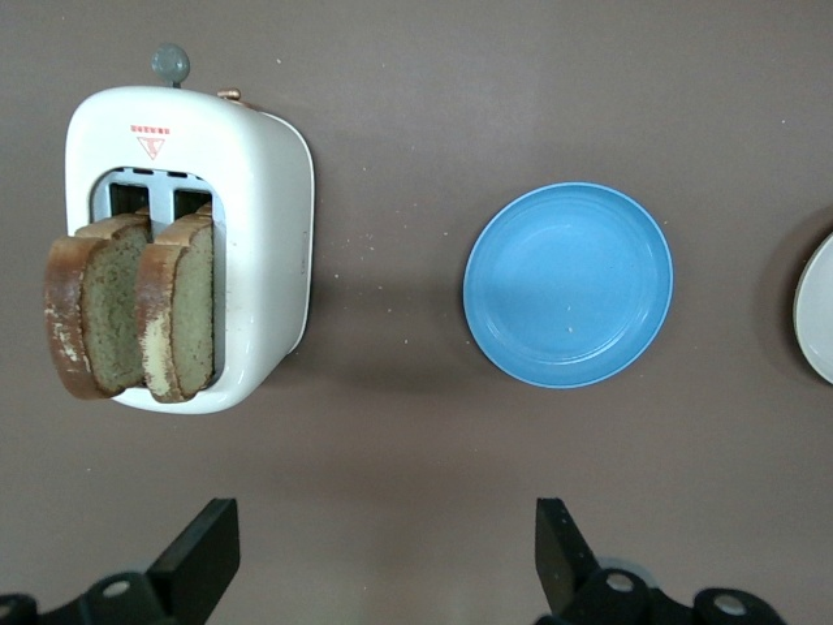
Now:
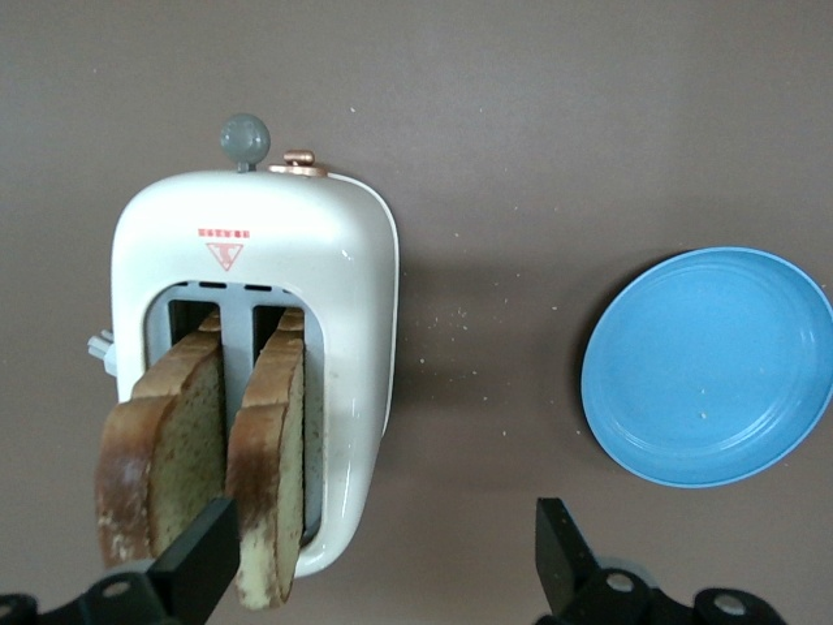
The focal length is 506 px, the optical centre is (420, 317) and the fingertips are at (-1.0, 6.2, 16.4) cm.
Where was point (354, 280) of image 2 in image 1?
[250, 172]
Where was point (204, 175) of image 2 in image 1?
[138, 88]
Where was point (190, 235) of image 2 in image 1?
[125, 130]
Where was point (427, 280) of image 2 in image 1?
[340, 207]
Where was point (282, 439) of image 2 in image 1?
[179, 265]
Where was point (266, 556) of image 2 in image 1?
[163, 344]
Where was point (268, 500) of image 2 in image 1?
[165, 301]
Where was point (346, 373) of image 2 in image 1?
[244, 243]
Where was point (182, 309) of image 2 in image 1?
[125, 199]
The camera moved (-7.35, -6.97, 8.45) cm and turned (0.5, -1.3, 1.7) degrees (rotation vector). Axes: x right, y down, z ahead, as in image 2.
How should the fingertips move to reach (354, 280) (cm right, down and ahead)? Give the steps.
In image 1: (250, 172)
Lens distortion: small
Corrected for the turn = (250, 172) rotated by (-0.5, 1.3, -1.7) degrees = (259, 183)
Disparity in y = 183 - 280 = -97 px
Pixels from centre = 183 - 317 = -134 px
Depth = (focal length × move down - pixels from centre × move ahead) / disparity = (506 × (-6.97) - (-134) × 8.45) / (-97) = (-3526.82 - (-1132.3)) / (-97) = -2394.52 / (-97) = 24.7 cm
Right of the camera = (x - centre x) × depth / focal length = (354 - 420) × 24.7 / 506 = -3.2 cm
Down from the camera = (y - centre y) × depth / focal length = (280 - 317) × 24.7 / 506 = -1.8 cm
Offset = (right, down, depth) - fingertips = (-3.2, -1.8, 24.7) - (-1.0, 6.2, 16.4) = (-2.2, -8.0, 8.3) cm
Between the fingers? no
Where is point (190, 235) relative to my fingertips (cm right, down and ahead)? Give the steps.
In image 1: (125, 130)
Lens distortion: small
Corrected for the turn = (125, 130) rotated by (-0.5, 1.3, -1.7) degrees = (136, 146)
Disparity in y = 146 - 235 = -89 px
Pixels from centre = 146 - 317 = -171 px
Depth = (focal length × move down - pixels from centre × move ahead) / disparity = (506 × (-6.97) - (-171) × 8.45) / (-89) = (-3526.82 - (-1444.95)) / (-89) = -2081.87 / (-89) = 23.4 cm
Right of the camera = (x - centre x) × depth / focal length = (190 - 420) × 23.4 / 506 = -10.6 cm
Down from the camera = (y - centre y) × depth / focal length = (235 - 317) × 23.4 / 506 = -3.8 cm
Offset = (right, down, depth) - fingertips = (-10.6, -3.8, 23.4) - (-1.0, 6.2, 16.4) = (-9.6, -10.0, 7.0) cm
Between the fingers? no
